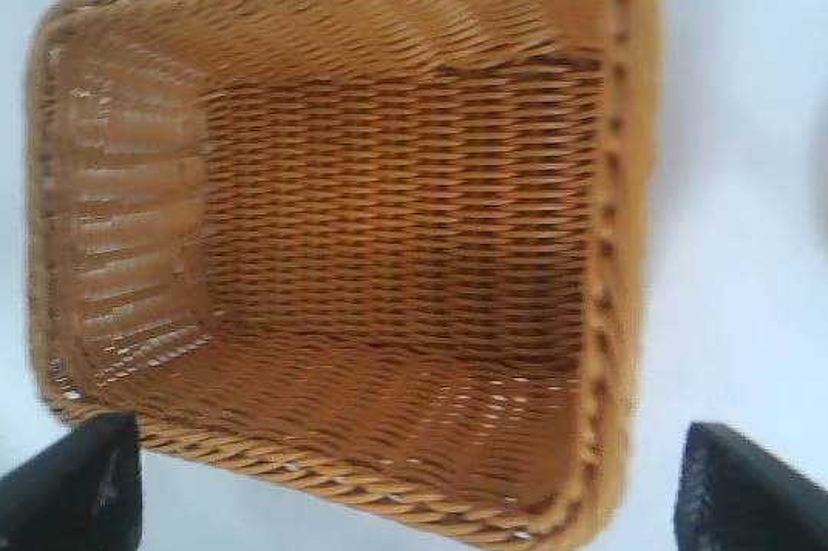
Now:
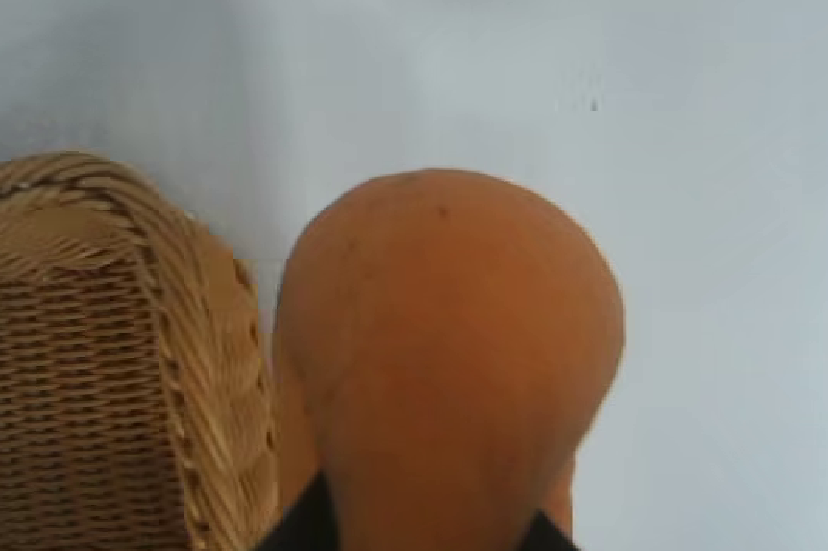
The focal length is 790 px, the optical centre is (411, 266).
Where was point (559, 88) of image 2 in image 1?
out of view
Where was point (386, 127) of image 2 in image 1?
out of view
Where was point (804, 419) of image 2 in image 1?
out of view
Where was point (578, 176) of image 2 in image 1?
out of view
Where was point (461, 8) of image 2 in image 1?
out of view
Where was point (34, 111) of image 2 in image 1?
out of view
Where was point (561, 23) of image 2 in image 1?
out of view
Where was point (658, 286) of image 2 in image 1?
out of view
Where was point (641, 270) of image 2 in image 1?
out of view
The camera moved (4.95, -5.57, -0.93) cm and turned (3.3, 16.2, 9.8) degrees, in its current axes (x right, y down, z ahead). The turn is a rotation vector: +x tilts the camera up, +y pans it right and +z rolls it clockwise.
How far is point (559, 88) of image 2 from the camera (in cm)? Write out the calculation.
Match in image 1: out of view, so can't triangulate
Depth ≈ 27.3 cm
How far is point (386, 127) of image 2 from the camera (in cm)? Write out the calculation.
Match in image 1: out of view, so can't triangulate
Depth ≈ 28.8 cm
